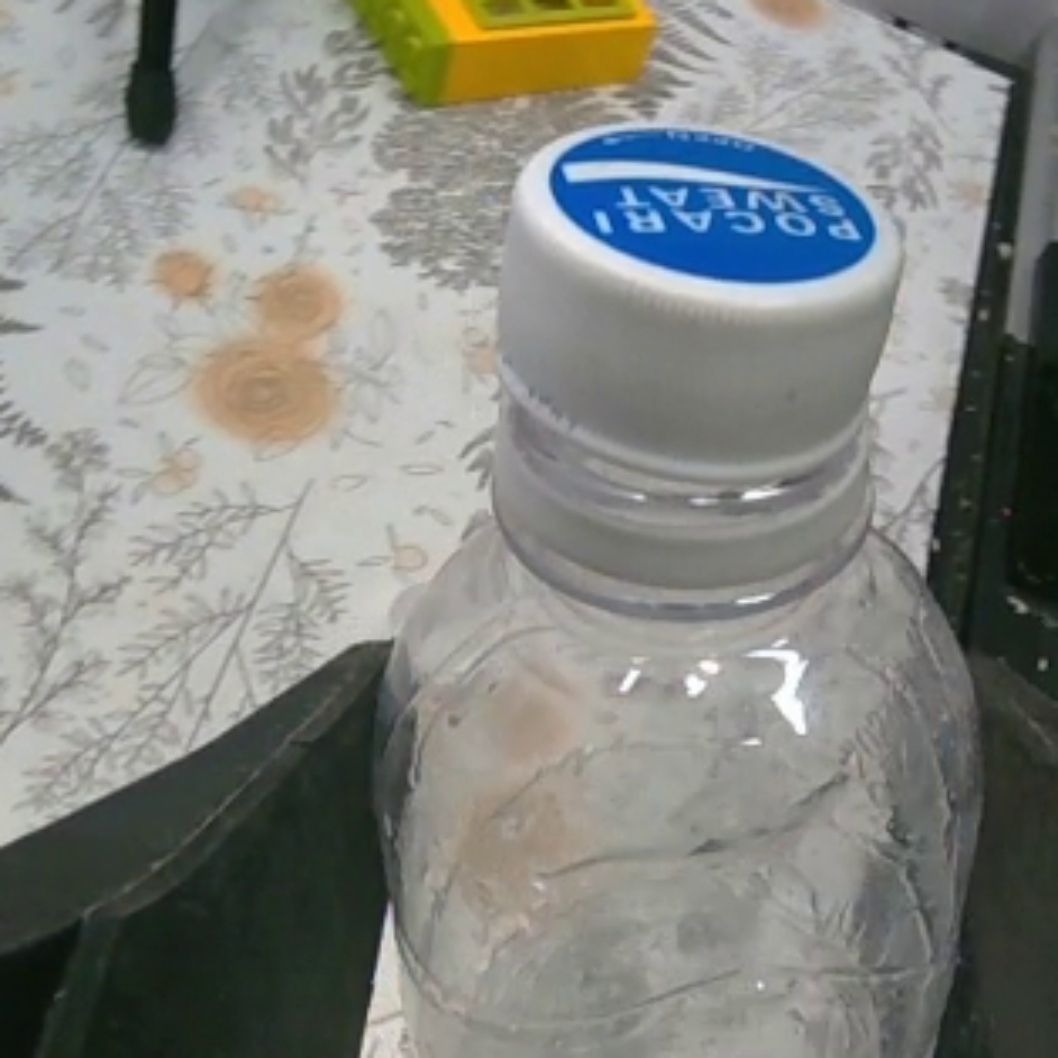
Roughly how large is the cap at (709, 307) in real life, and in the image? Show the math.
True size ≈ 2.8 cm
Opposite edges: (502, 266), (885, 343)
Size in the image = sqrt((885 - 502)^2 + (343 - 266)^2) = 391 px
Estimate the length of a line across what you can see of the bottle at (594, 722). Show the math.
True size ≈ 5.6 cm
Opposite edges: (385, 722), (975, 722)
Size in the image = 975 - 385 = 590 px
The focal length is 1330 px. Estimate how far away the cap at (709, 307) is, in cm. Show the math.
Distance = focal length * true size / size in the image = 1330 * 2.8 / 391 = 9.5 cm
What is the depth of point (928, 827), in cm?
12.2
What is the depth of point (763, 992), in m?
0.119
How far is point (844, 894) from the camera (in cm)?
11.7
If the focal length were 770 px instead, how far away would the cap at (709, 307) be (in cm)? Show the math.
Distance = focal length * true size / size in the image = 770 * 2.8 / 391 = 5.5 cm
